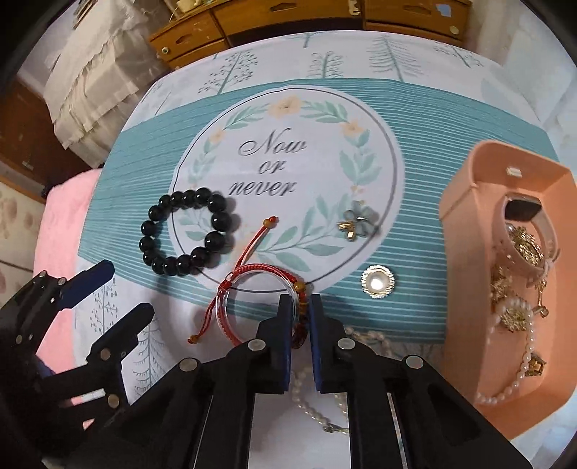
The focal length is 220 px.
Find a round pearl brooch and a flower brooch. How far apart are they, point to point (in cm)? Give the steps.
Round pearl brooch: pixel (376, 283), depth: about 12.2 cm
Flower brooch: pixel (356, 223), depth: about 13.8 cm
Difference across the image: about 3.7 cm
Depth difference = 13.8 - 12.2 = 1.6 cm
Total distance = sqrt(difference across the image^2 + depth difference^2) = sqrt(3.7^2 + 1.6^2) = 4.0 cm
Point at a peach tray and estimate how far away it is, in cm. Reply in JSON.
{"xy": [465, 231], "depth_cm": 9.2}
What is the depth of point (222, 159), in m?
0.177
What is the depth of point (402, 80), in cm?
15.9
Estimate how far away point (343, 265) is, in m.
0.134
